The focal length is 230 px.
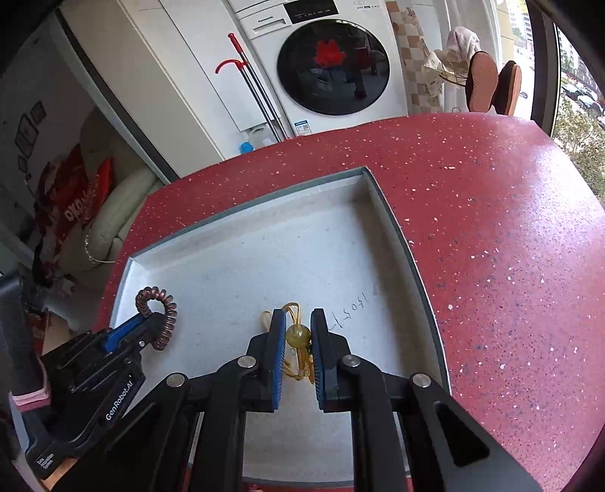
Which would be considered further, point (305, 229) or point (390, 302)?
point (305, 229)

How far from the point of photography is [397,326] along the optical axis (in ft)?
0.444

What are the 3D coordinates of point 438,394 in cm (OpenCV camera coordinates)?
(4.6, 4.4, 5.5)

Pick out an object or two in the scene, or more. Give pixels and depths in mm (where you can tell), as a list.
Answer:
- coiled tie [158,307]
- tray [389,212]: 147 mm
- yellow elastic hair tie [297,336]

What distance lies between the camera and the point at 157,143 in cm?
79.4

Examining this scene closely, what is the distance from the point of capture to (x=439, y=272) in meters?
0.146

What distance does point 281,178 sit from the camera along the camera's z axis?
10.48 inches

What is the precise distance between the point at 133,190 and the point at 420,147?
109.1cm

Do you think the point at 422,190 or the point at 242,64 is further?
the point at 242,64

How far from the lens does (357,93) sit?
2.762ft

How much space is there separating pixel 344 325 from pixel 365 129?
0.840 ft

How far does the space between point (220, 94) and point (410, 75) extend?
92.6 centimetres

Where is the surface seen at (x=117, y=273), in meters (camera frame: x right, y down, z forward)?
(-0.308, 0.025, 0.314)

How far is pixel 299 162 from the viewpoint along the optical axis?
10.74 inches

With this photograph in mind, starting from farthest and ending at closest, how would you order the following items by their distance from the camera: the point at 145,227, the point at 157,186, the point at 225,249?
1. the point at 157,186
2. the point at 145,227
3. the point at 225,249

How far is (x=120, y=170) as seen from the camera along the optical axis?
1.007 metres

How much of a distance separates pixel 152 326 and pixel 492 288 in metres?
0.266

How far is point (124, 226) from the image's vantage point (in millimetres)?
799
